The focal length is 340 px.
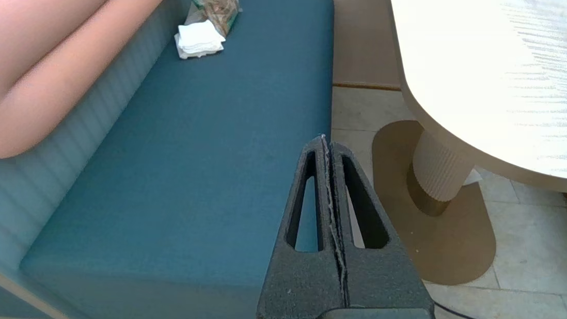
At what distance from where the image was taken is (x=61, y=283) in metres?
0.654

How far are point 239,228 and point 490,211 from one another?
0.991 metres

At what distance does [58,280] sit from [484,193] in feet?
4.335

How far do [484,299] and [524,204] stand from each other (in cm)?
44.1

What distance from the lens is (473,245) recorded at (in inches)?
41.22

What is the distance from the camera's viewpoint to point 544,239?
109.1cm

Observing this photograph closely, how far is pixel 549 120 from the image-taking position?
1.215 feet

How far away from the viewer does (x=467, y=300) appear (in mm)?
962

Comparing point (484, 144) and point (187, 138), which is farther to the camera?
point (187, 138)

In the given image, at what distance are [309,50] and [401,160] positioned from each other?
569mm

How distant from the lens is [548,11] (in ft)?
1.860

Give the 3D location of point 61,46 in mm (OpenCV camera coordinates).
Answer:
(-408, -209, 626)

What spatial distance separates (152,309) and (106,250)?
18.3 centimetres

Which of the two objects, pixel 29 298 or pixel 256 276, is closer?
pixel 256 276

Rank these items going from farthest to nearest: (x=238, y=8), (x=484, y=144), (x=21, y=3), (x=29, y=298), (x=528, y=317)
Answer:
1. (x=238, y=8)
2. (x=528, y=317)
3. (x=29, y=298)
4. (x=21, y=3)
5. (x=484, y=144)

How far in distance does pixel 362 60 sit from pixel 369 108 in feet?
0.828

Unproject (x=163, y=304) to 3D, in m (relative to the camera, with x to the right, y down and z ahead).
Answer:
(-0.236, 0.286, 0.662)

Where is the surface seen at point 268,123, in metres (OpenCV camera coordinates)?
(-0.034, -0.088, 0.819)

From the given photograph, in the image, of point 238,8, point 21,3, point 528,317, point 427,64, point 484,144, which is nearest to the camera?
point 484,144

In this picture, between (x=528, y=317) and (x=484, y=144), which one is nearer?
(x=484, y=144)

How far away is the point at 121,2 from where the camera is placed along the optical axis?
766 millimetres

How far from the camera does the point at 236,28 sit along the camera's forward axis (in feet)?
3.825

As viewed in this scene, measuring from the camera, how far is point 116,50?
0.755 meters
